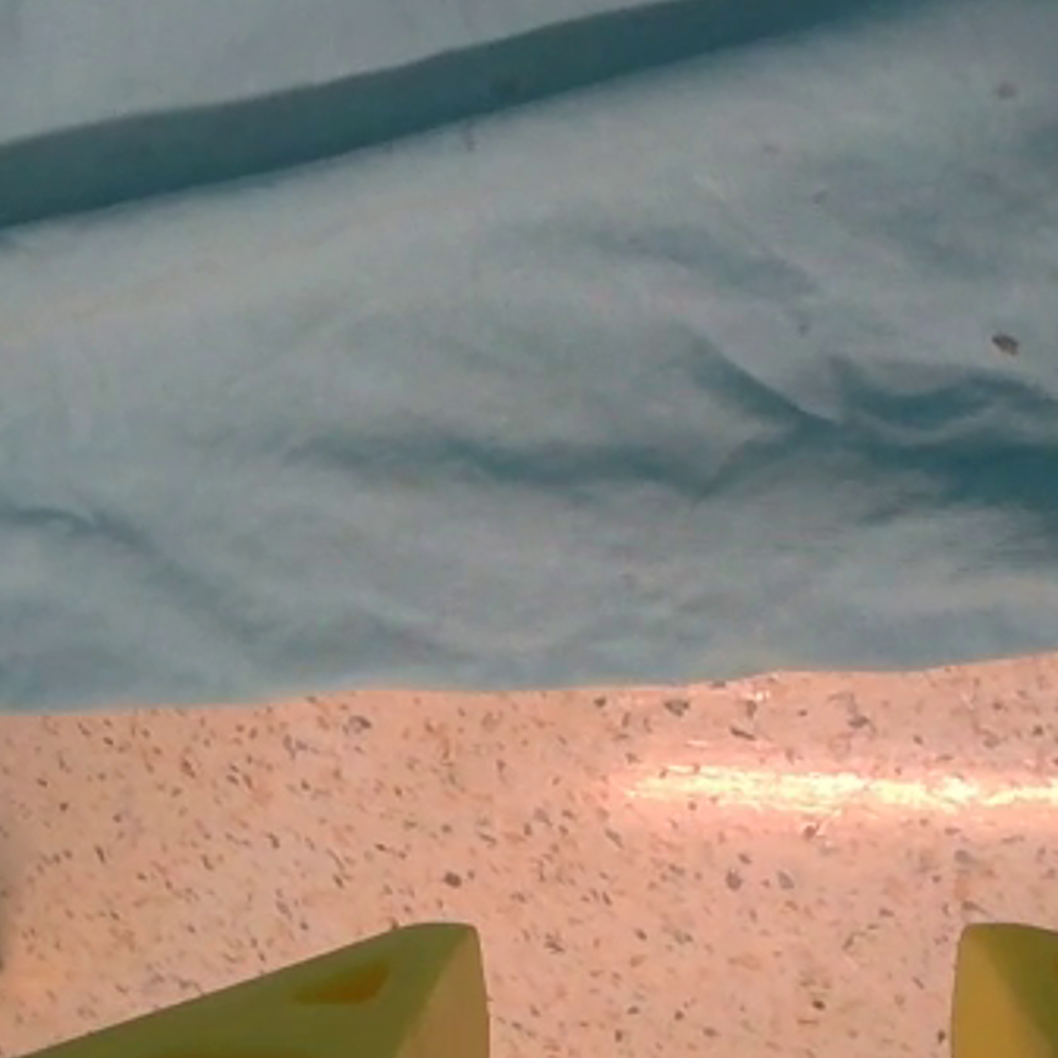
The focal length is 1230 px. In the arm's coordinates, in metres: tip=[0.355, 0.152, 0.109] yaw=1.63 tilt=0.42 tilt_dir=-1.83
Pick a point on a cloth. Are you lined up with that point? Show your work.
Cloth: at (437, 224)
Spot straight below the gripper: (974, 561)
Gap right in the image ≈ -0.086 m
Gap up in the image ≈ 0.046 m
Image right, in the arm's axes = (cos(yaw), sin(yaw)) = (cos(1.63), sin(1.63)) = (-0.059, 0.998)
Image up, in the arm's axes = (-sin(yaw), cos(yaw)) = (-0.998, -0.059)
Move = gap right * image right + gap up * image up = -0.086 * (-0.059, 0.998) + 0.046 * (-0.998, -0.059) = (-0.041, -0.089) m
New position = tip + move = (0.355, 0.152) + (-0.041, -0.089) = (0.314, 0.063) m
Length of the move = sqrt((-0.041)^2 + (-0.089)^2) = 0.098 m
Lined up (within 0.02 m)? 0.098 >= 0.02, so no
